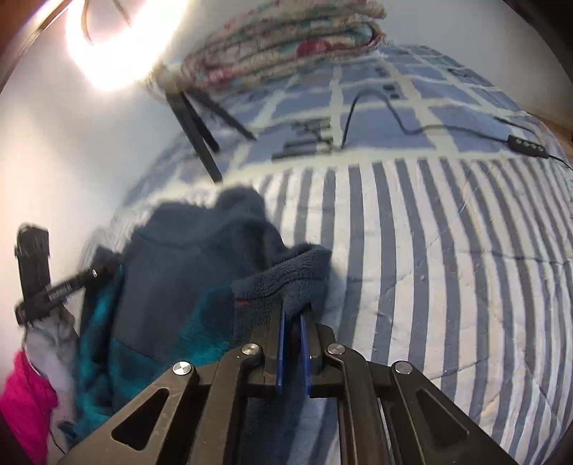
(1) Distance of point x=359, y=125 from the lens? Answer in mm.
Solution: 249 millimeters
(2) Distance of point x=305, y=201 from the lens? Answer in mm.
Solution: 191 millimeters
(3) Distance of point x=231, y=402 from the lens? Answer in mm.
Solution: 50 millimeters
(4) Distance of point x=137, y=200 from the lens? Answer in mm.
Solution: 426 millimeters
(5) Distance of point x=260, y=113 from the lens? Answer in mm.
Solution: 410 millimeters
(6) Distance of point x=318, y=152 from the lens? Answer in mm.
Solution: 241 millimeters
